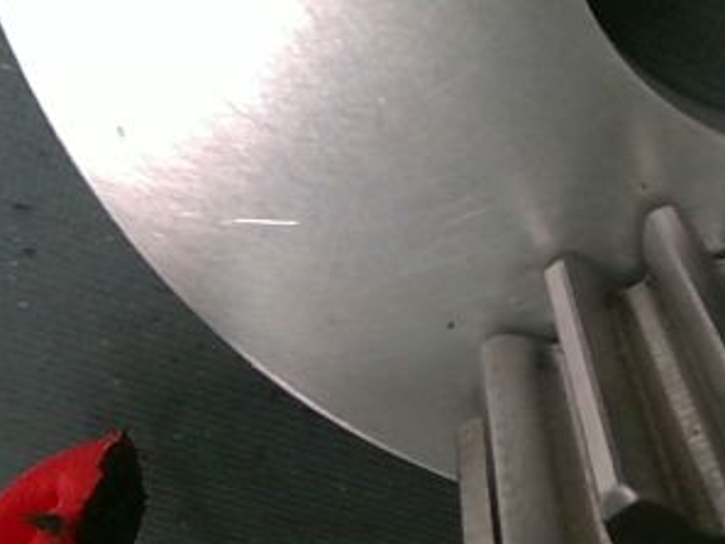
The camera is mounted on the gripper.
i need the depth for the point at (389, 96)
about 7.5 cm
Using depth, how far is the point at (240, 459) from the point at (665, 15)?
about 6.6 cm
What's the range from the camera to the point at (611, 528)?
about 5.9 cm
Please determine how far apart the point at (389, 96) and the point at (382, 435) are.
about 3.8 cm
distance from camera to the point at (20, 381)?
about 10.6 cm
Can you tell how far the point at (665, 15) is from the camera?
about 8.1 cm
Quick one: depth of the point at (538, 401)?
about 7.9 cm
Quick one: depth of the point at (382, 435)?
about 9.8 cm
